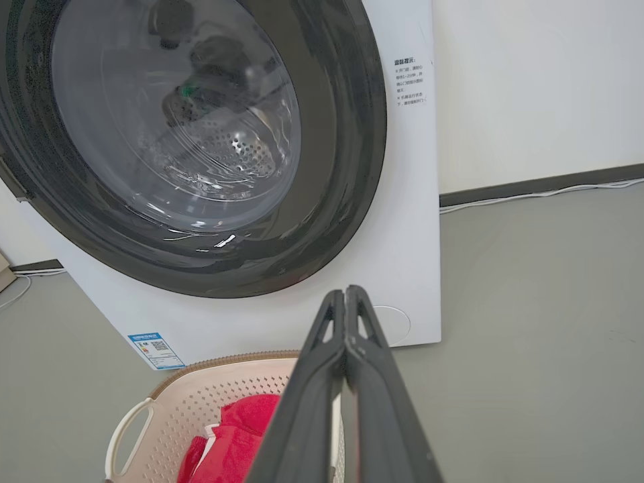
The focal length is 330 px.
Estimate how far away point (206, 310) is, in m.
0.624
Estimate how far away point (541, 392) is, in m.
0.554
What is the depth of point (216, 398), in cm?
58.1
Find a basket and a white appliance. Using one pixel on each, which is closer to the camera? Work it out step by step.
Basket: at (214, 383), depth ≈ 57.1 cm
White appliance: at (204, 323), depth ≈ 64.6 cm
Comparison: 57.1 < 64.6
Answer: basket
